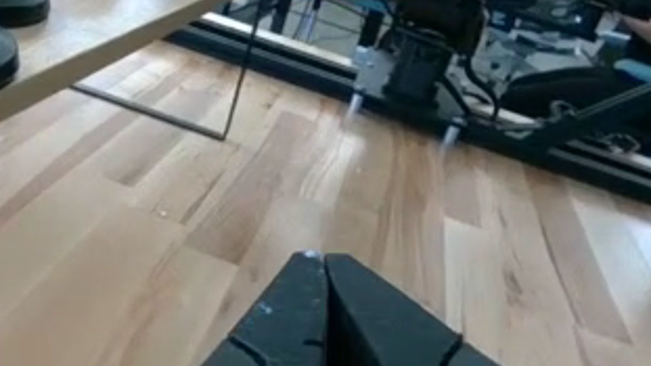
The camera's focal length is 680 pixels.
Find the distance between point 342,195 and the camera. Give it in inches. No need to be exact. 22 in
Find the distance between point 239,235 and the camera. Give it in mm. 453 mm
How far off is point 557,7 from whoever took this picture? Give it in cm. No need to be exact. 208 cm
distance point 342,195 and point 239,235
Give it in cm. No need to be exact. 13 cm
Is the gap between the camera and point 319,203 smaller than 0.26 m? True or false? false
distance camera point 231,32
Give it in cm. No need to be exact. 84 cm
